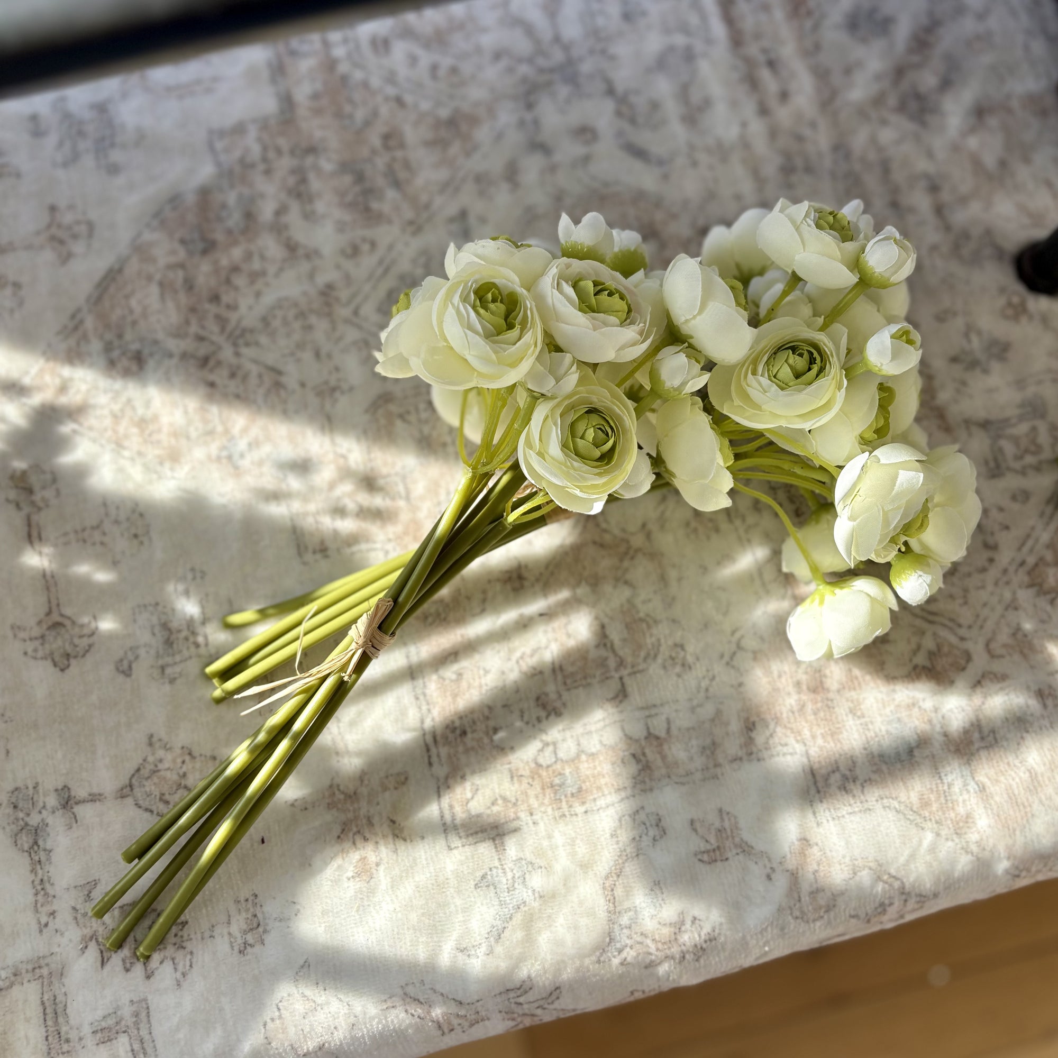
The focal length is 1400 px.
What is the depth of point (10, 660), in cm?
48.1
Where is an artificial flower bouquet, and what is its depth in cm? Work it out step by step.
Location: (607, 434)
Edge pixels: (93, 910), (912, 268)
Size in the image = sqrt((912 - 93)^2 + (910 - 268)^2) = 1041 px
Physical size: about 31.7 cm
Distance = focal length * physical size / size in the image = 1400 * 31.7 / 1041 = 42.6 cm
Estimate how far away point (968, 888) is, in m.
0.479
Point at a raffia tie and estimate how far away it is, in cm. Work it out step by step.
Location: (336, 662)
Edge pixels: (243, 711), (391, 607)
Size in the image = sqrt((391 - 243)^2 + (711 - 607)^2) = 181 px
Physical size: about 5.8 cm
Distance = focal length * physical size / size in the image = 1400 * 5.8 / 181 = 44.9 cm
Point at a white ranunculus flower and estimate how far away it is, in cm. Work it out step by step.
Location: (463, 332)
Edge pixels: (376, 353), (537, 315)
Size in the image = sqrt((537 - 376)^2 + (353 - 315)^2) = 165 px
Physical size: about 4.8 cm
Distance = focal length * physical size / size in the image = 1400 * 4.8 / 165 = 40.7 cm
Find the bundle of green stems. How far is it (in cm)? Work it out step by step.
Location: (330, 614)
Edge pixels: (92, 911), (732, 424)
Size in the image = sqrt((732 - 92)^2 + (911 - 424)^2) = 804 px
Physical size: about 26.1 cm
Distance = focal length * physical size / size in the image = 1400 * 26.1 / 804 = 45.4 cm
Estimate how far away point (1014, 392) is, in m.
0.533
